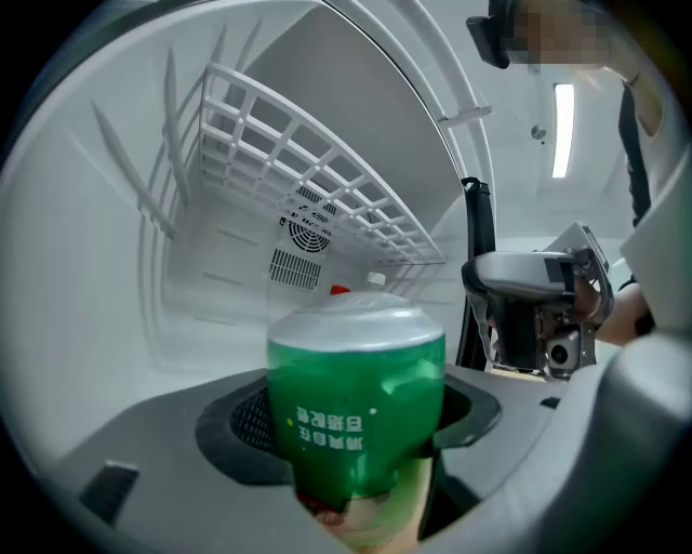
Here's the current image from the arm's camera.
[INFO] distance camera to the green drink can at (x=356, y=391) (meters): 0.054
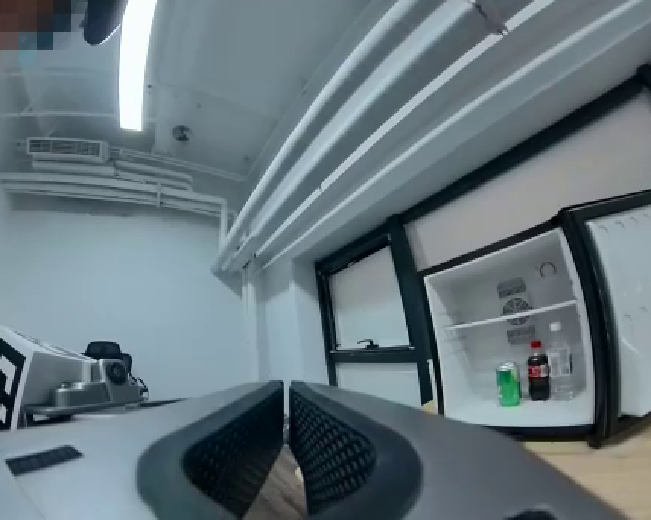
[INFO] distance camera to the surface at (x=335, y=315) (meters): 2.000
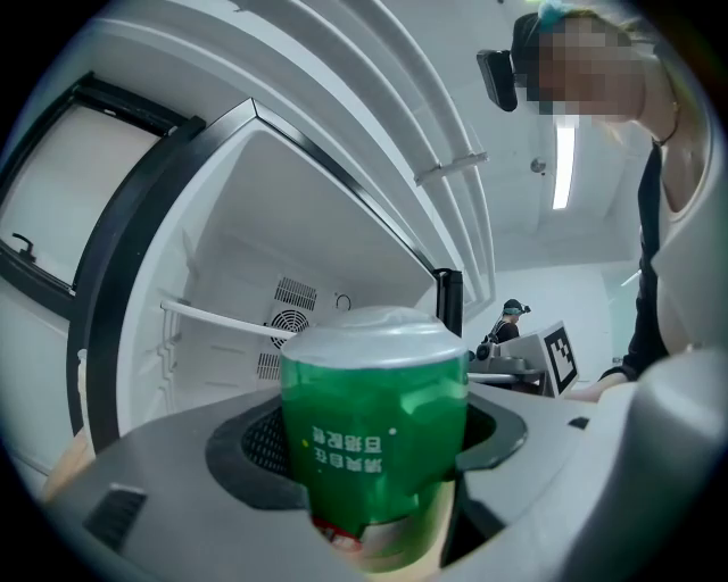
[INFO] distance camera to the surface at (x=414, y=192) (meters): 1.018
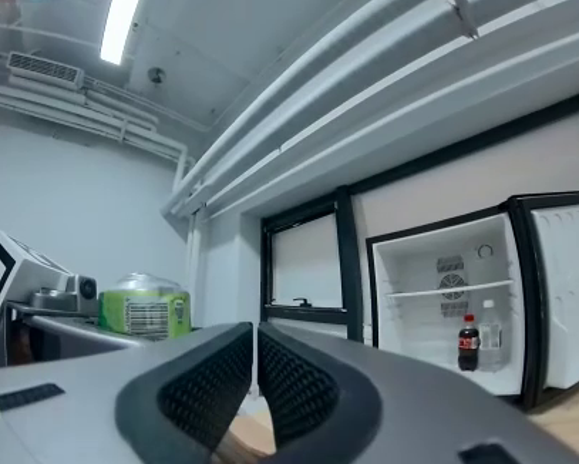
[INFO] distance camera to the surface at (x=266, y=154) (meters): 1.430
